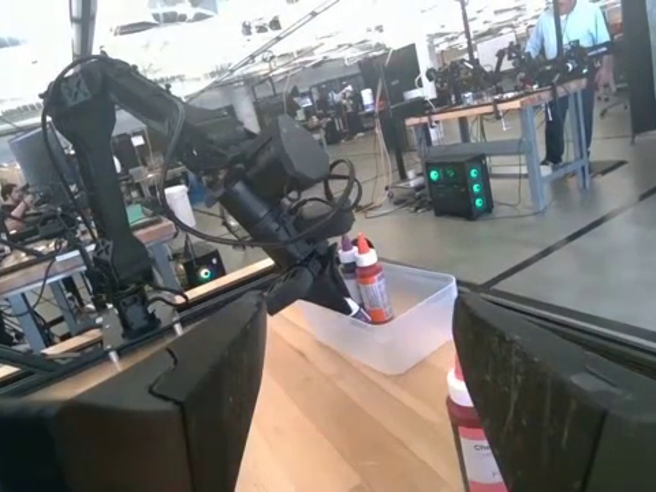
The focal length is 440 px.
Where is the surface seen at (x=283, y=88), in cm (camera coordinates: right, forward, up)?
(-48.7, 480.5, 172.3)

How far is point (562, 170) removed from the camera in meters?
3.563

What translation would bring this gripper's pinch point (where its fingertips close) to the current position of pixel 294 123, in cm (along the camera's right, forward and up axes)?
(-4.3, 35.4, 14.6)

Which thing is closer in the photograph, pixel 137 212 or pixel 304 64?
pixel 137 212

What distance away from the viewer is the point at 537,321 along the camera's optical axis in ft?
1.570

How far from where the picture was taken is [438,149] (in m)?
3.771

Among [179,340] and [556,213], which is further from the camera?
[556,213]

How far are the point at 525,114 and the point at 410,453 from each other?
3375 millimetres

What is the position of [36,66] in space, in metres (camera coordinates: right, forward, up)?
(-2.600, 3.830, 1.601)

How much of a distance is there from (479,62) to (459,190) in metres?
1.012

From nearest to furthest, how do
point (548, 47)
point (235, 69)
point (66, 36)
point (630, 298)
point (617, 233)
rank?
point (630, 298) → point (617, 233) → point (548, 47) → point (66, 36) → point (235, 69)

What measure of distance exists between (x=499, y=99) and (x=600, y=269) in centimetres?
148.2

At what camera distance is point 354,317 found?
536 millimetres

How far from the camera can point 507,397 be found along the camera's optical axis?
8.3 cm

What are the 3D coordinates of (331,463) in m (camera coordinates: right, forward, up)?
(0.003, 0.381, -0.187)

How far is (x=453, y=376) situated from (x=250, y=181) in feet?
0.942

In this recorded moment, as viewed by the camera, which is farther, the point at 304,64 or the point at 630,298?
the point at 304,64

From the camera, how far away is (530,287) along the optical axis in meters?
2.370

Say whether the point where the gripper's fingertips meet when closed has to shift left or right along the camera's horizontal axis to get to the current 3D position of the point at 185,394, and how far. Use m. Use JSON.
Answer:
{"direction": "left", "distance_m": 0.027}

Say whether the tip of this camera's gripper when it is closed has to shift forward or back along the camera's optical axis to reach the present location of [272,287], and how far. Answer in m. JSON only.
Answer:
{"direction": "forward", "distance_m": 0.357}

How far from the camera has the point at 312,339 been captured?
1.965 feet

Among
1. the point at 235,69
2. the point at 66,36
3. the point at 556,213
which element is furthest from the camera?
the point at 235,69

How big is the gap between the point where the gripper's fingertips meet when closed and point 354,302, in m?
0.444

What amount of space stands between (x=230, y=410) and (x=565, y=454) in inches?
2.20

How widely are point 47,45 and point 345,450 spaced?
15.325 feet

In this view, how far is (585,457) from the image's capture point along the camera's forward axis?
0.064 meters

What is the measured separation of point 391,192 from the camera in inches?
177.24
